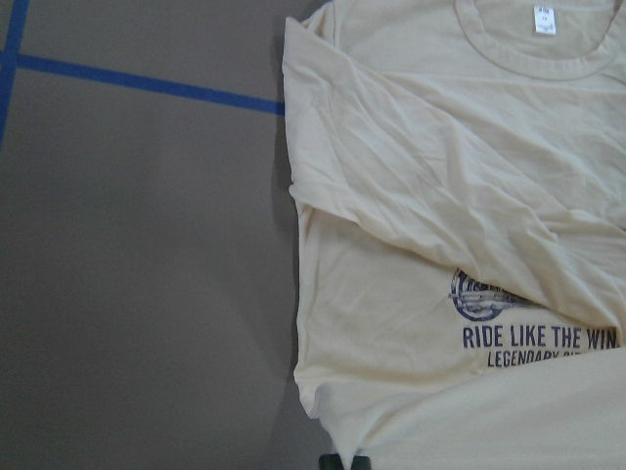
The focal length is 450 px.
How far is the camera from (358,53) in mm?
375

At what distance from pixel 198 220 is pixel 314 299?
106 mm

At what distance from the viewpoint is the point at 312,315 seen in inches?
13.75

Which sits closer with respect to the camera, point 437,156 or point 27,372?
point 27,372

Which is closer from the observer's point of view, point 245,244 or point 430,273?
point 245,244

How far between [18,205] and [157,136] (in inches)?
4.23

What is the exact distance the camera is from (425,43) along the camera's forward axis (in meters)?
0.387

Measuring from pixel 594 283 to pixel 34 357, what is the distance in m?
0.446

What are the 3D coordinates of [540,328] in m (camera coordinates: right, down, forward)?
(0.191, 0.076, 0.383)

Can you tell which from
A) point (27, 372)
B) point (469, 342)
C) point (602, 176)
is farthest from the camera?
point (602, 176)

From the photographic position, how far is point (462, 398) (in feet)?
0.793

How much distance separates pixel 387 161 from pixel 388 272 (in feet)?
0.297

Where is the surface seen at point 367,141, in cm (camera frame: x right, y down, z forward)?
(4.4, -7.8, 36.9)

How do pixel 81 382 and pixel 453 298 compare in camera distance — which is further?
pixel 453 298

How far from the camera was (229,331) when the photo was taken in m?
0.338

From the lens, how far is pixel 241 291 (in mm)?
342

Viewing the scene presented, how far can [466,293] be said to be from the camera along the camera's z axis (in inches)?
14.68

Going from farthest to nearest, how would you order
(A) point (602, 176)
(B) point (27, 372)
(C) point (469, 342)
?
(A) point (602, 176) > (C) point (469, 342) > (B) point (27, 372)

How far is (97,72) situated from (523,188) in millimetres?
351

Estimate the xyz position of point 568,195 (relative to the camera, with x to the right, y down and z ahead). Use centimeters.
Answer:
(21.6, -3.6, 38.5)

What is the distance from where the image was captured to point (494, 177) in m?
0.384

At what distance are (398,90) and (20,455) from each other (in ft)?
1.273

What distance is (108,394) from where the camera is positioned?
31.9 centimetres
